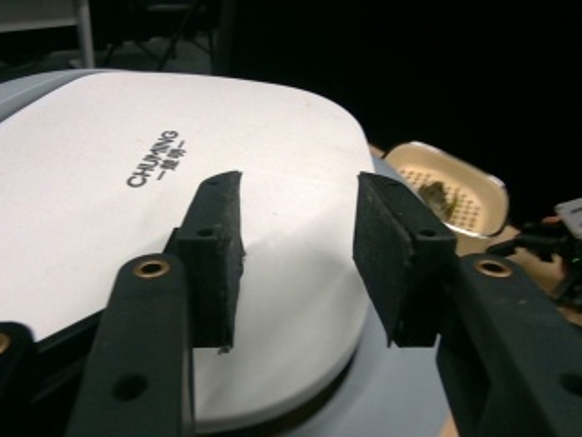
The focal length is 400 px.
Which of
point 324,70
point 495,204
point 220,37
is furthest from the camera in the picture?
point 220,37

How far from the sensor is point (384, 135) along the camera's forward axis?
1313 mm

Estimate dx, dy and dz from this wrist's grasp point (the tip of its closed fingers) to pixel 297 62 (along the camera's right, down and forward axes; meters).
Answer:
(0.018, -0.597, 1.398)

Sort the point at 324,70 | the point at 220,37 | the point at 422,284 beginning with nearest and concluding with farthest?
the point at 422,284, the point at 324,70, the point at 220,37

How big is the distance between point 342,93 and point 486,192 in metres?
1.01

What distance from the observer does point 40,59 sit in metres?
1.98

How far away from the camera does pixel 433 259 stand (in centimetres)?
8.1

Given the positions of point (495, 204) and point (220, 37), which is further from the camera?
point (220, 37)

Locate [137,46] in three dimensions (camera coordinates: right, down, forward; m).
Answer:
(-0.892, -0.997, 2.240)

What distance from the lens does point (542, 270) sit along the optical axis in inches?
22.36

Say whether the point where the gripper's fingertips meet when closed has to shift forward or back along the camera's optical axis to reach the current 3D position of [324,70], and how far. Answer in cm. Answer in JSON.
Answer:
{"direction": "forward", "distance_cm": 130.9}

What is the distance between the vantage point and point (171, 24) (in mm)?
2117

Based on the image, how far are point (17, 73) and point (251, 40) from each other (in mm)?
1213

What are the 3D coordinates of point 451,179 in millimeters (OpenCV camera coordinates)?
(194, -47, 487)

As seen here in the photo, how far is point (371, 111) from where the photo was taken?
1323 mm

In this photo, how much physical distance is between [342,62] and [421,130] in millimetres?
371

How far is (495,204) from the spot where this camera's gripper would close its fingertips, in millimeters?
405

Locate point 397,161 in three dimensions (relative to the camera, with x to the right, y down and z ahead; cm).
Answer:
(12.6, -6.8, 47.7)

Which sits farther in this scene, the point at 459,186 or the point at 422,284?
the point at 459,186

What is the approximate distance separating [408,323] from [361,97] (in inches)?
52.77

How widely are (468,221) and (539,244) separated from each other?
151 millimetres

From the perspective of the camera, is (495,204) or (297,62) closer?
(495,204)

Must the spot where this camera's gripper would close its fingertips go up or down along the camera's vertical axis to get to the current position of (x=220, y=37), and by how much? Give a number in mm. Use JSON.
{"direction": "up", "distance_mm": 725}

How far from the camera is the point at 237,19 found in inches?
58.05

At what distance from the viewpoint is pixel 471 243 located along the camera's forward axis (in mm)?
386

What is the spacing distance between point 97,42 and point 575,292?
7.742 ft

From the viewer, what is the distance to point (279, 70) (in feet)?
5.22
